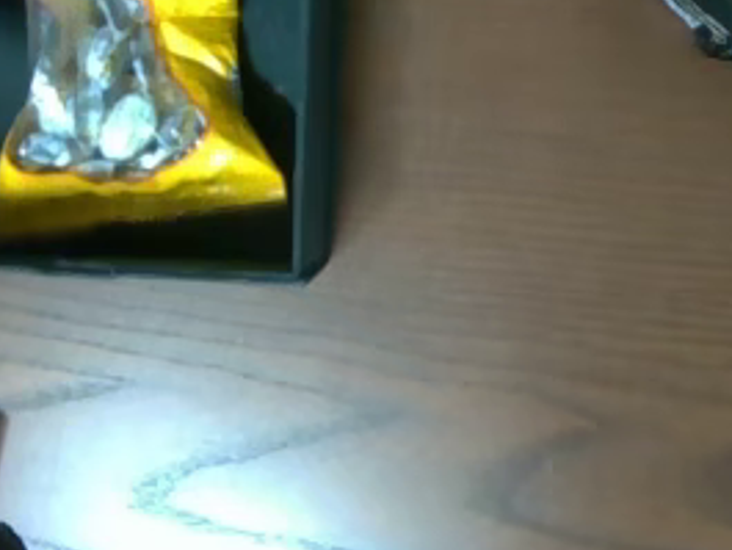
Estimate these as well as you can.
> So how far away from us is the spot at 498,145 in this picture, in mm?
360 millimeters.
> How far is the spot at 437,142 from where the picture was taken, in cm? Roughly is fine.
36 centimeters.
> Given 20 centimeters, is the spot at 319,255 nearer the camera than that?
No.
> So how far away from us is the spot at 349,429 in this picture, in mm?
372 millimeters.
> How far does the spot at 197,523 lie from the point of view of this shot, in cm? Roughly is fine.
38 centimeters.
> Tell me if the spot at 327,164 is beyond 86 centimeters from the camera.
No.
